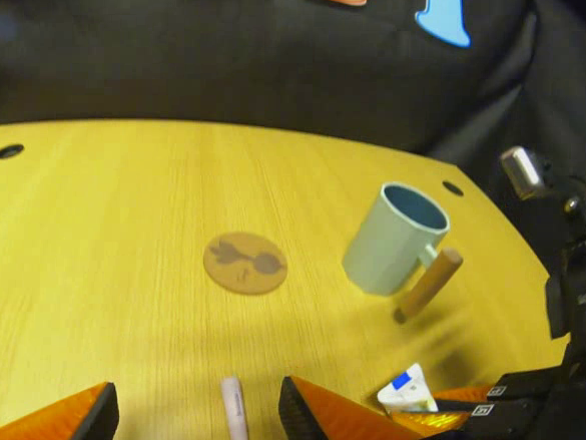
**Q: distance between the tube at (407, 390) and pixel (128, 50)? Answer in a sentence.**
My estimate is 59.6 cm.

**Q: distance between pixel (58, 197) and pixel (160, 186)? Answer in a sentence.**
My estimate is 13.4 cm.

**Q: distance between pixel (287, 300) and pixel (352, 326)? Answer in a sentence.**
My estimate is 7.2 cm.

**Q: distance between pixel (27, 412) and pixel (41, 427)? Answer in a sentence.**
My estimate is 12.9 cm.

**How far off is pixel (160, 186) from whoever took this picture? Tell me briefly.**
Estimated at 38.4 cm.

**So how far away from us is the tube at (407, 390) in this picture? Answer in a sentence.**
I'd say 19.5 cm.

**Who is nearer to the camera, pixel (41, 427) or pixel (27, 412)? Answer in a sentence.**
Pixel (41, 427) is closer.

